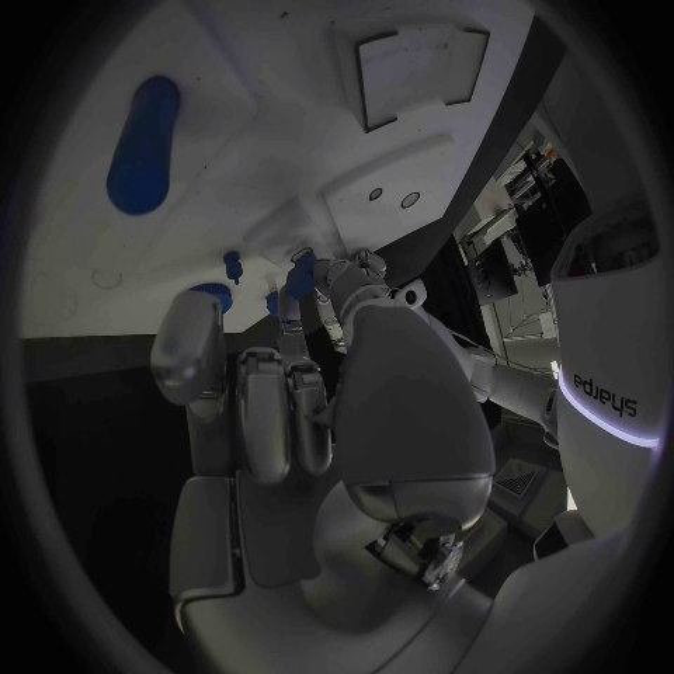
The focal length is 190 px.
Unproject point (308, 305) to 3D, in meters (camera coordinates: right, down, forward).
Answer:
(-0.053, -0.053, 0.410)

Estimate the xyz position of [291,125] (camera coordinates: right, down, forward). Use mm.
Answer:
(-21, -86, 72)

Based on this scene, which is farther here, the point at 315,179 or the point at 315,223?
the point at 315,223

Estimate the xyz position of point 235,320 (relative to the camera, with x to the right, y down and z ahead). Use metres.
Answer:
(-0.157, -0.019, 0.281)

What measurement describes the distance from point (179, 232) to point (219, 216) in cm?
2.9

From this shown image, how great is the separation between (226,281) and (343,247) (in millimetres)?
137

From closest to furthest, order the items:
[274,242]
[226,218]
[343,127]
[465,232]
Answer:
[343,127]
[226,218]
[274,242]
[465,232]

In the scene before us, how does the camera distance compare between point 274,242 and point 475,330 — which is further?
point 475,330

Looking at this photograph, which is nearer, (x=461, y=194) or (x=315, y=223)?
(x=315, y=223)

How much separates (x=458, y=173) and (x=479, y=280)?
1.435m

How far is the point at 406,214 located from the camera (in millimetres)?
192

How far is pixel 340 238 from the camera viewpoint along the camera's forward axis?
0.195 metres

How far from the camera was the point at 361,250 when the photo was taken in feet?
0.800

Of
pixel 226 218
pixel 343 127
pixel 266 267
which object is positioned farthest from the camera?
pixel 266 267

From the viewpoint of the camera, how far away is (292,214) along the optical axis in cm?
12.6

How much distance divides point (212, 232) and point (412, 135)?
0.153m

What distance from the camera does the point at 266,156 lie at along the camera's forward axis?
82 millimetres

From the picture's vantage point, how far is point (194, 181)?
72mm

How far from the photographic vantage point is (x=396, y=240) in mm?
278

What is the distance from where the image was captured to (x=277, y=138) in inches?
2.96

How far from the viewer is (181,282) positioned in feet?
0.441

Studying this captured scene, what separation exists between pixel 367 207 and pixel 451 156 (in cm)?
8.8

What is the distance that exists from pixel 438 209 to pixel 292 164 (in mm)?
216
